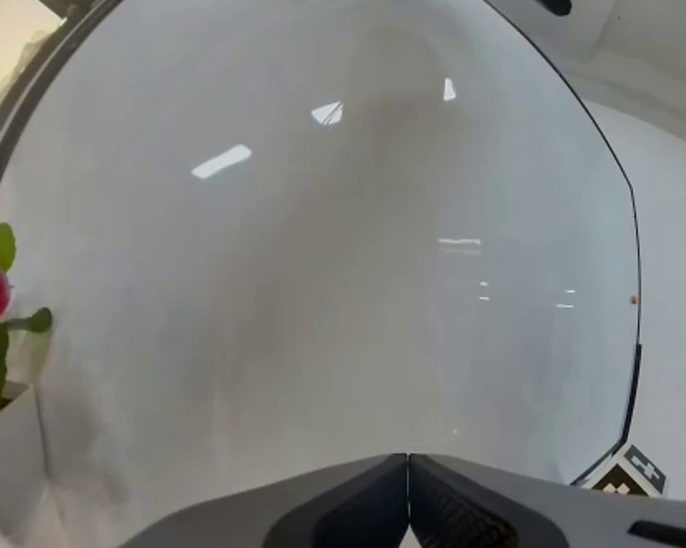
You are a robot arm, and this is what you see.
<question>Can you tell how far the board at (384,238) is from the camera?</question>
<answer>18.1cm</answer>
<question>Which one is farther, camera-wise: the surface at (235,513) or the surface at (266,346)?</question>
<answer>the surface at (266,346)</answer>
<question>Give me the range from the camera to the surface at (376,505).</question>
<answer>6.4cm</answer>
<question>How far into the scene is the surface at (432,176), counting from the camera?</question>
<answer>20.0cm</answer>
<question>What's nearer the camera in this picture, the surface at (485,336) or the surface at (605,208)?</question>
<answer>the surface at (485,336)</answer>
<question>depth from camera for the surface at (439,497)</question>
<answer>5.9cm</answer>
